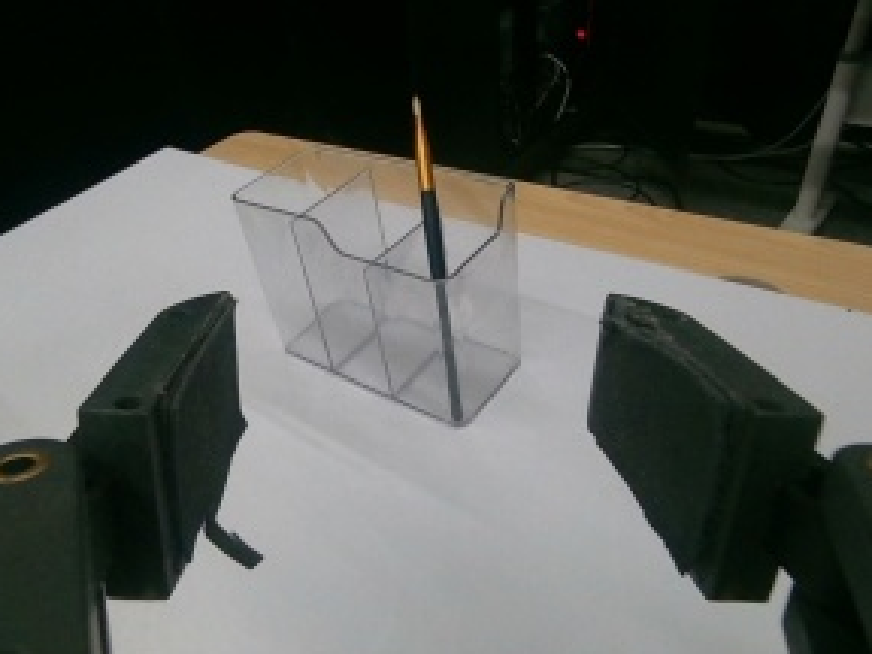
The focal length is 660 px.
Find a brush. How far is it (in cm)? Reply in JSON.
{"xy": [431, 216], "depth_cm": 30.4}
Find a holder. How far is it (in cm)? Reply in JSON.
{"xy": [383, 283], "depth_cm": 28.4}
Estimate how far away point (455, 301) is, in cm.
26.9
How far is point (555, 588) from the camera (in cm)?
24.7
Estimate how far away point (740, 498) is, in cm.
7.2
